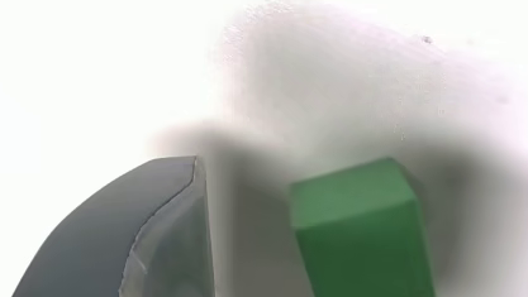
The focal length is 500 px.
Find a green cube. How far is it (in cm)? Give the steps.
Position in the image: (358, 228)
Edges: (303, 258), (423, 226)
Size in the image = sqrt((423 - 303)**2 + (258 - 226)**2) = 124 px
Actual size ~ 3.9 cm
Depth = focal length * actual size / size in the image = 500 * 3.9 / 124 = 15.7 cm
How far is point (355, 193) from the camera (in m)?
0.169
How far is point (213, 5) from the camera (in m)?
0.171
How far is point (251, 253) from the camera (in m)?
0.211
